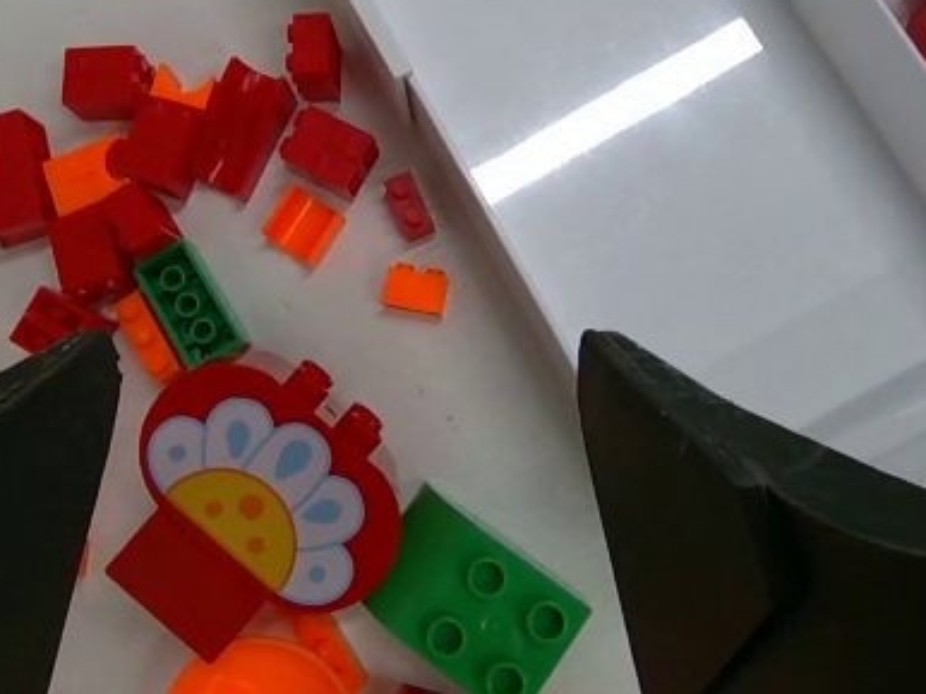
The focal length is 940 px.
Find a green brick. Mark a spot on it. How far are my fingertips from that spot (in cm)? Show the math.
Where the fingertips would meet: pixel (339, 351), depth: about 14.9 cm
Green brick: pixel (461, 596), depth: about 21.3 cm
Ahead = object depth - fingertip depth = 21.3 - 14.9 = 6.4 cm
Right of the fingertips: about 2.5 cm
Down from the fingertips: about 6.3 cm
Straight-line distance = sqrt(ahead^2 + right^2 + down^2) = sqrt(6.4^2 + 2.5^2 + 6.3^2) = 9.3 cm
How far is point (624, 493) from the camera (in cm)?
11.9
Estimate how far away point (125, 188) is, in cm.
23.9
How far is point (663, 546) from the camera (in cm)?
10.4
